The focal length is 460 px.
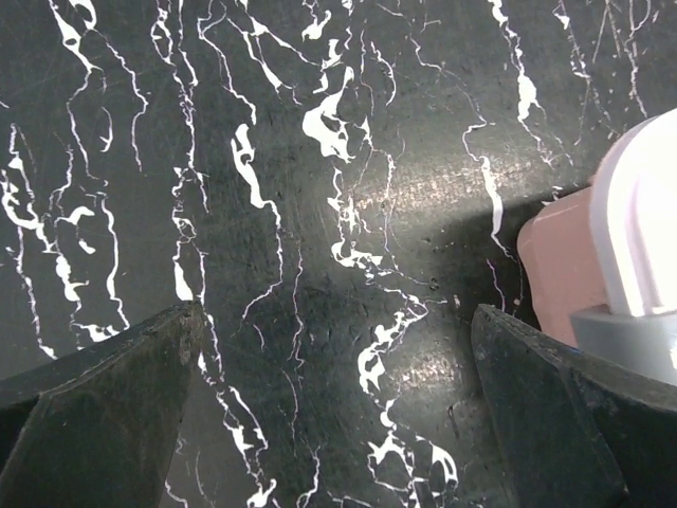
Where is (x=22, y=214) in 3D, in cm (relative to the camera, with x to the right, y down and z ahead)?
(-19.5, -2.4, 28.2)

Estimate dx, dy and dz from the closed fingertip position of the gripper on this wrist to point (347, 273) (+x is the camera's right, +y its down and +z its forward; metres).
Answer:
(0.006, -0.007, 0.132)

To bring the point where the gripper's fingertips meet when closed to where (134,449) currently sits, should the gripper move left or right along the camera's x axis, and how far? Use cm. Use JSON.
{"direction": "left", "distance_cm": 4.5}

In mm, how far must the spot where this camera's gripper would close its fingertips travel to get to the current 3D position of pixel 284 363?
144

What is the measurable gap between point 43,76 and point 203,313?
17.7 cm

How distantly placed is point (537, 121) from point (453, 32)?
0.076 meters

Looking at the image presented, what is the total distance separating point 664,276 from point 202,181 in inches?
9.41

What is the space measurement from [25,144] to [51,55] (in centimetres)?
5.7

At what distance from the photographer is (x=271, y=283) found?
0.922 ft

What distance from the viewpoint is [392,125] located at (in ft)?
0.924

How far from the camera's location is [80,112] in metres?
0.282

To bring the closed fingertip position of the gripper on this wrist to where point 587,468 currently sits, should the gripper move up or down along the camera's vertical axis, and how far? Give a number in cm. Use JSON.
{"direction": "down", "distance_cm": 1.9}

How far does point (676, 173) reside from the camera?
0.133m

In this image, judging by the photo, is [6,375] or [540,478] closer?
[540,478]

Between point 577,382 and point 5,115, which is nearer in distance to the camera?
point 577,382

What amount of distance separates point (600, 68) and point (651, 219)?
19.7 centimetres

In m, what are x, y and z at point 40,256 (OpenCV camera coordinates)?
(-0.184, 0.002, 0.281)

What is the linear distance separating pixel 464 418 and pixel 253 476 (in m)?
0.135

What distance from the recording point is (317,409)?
11.04 inches

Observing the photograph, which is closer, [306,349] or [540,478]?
[540,478]

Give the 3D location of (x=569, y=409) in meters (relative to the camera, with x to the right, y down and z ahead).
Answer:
(0.044, 0.030, 0.087)

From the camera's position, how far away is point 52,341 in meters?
0.281

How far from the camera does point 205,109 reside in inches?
11.10

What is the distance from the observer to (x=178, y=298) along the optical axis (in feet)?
0.921

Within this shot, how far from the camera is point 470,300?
0.281 meters
